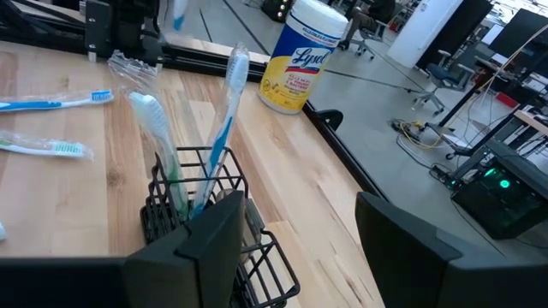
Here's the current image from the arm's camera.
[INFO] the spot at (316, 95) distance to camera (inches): 127.5
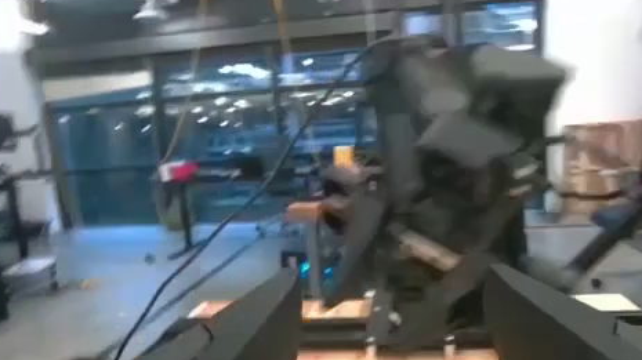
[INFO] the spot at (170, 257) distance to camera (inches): 179.4
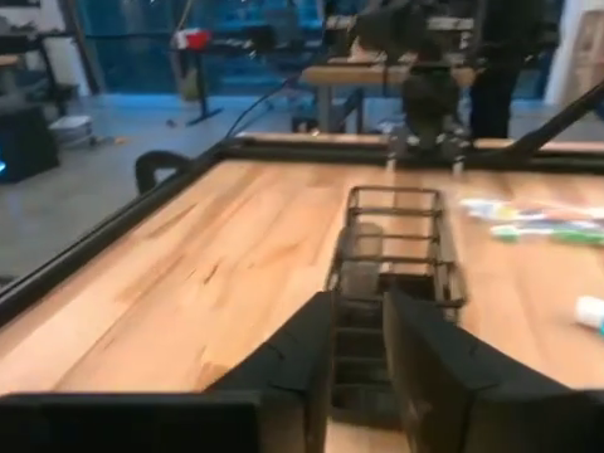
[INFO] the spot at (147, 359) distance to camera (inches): 12.7
